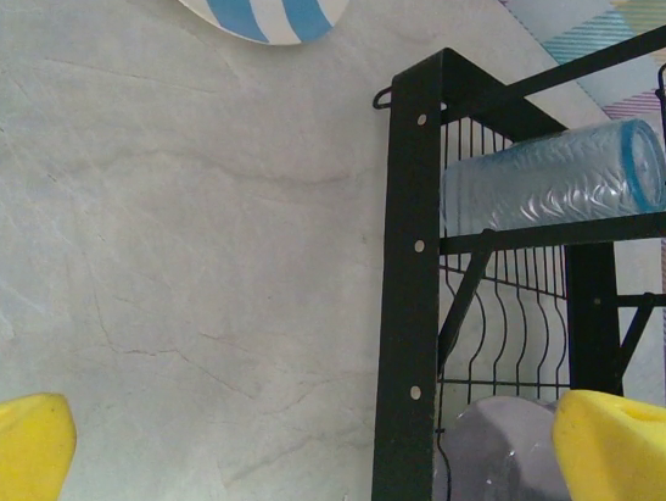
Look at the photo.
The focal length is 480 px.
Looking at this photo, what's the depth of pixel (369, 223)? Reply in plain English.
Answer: In this image, the depth of pixel (369, 223) is roughly 0.381 m.
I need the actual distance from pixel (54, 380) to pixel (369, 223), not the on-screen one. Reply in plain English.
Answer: Pixel (369, 223) lies at a distance from pixel (54, 380) of about 0.241 m.
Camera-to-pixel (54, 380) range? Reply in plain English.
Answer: The camera is separated from pixel (54, 380) by 0.231 m.
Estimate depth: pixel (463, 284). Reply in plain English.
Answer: Looking through the camera, pixel (463, 284) is about 0.301 m away.
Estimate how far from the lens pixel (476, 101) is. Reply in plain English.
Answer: From the lens, pixel (476, 101) is about 0.319 m away.
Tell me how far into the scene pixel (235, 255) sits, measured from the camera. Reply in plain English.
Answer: Measured from the camera, pixel (235, 255) is 0.303 m away.
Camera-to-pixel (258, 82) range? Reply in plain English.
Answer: The range from the camera to pixel (258, 82) is 0.330 m.
